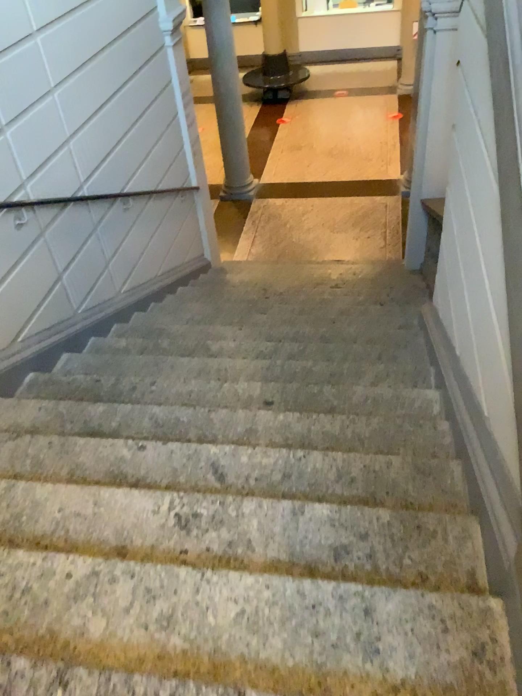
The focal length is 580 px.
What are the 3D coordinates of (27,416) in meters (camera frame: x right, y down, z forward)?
(-1.09, 0.35, 2.71)

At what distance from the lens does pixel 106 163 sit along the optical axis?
13.6ft

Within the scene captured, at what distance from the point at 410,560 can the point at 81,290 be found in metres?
2.89

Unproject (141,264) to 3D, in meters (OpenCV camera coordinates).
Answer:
(-0.99, -0.64, 4.82)

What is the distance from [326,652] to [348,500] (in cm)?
64

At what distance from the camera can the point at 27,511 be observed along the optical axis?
76.5 inches

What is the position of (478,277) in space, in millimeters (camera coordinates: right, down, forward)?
(789, -228, 2078)

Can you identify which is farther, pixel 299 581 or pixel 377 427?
pixel 377 427

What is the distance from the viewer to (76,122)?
12.1 ft

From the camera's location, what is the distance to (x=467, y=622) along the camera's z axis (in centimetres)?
139

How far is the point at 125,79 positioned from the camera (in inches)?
173

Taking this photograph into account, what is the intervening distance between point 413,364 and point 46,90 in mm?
2633

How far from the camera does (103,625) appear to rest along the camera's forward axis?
1466mm

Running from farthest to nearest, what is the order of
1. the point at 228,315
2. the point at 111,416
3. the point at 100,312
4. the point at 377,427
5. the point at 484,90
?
the point at 228,315 → the point at 100,312 → the point at 111,416 → the point at 377,427 → the point at 484,90

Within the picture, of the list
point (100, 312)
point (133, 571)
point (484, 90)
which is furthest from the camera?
point (100, 312)

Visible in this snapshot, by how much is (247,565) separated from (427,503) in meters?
0.65

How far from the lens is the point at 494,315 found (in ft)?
6.07

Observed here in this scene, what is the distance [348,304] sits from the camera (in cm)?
460

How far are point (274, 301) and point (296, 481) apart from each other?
2842 mm

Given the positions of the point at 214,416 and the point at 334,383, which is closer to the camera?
the point at 214,416

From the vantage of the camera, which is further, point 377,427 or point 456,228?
point 456,228

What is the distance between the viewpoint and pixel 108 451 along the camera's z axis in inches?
93.6

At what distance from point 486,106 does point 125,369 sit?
226cm
